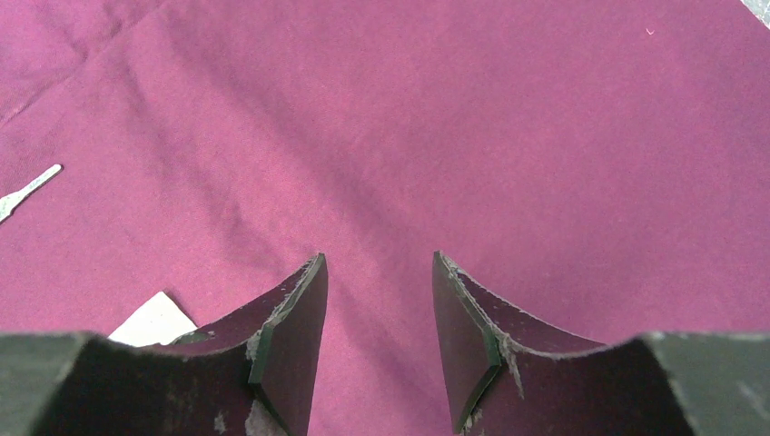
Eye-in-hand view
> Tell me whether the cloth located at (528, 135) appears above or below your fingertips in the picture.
above
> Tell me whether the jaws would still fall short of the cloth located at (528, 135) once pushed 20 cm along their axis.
no
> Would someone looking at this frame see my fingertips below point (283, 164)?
yes
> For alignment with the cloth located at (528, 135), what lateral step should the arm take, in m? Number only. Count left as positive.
-0.086
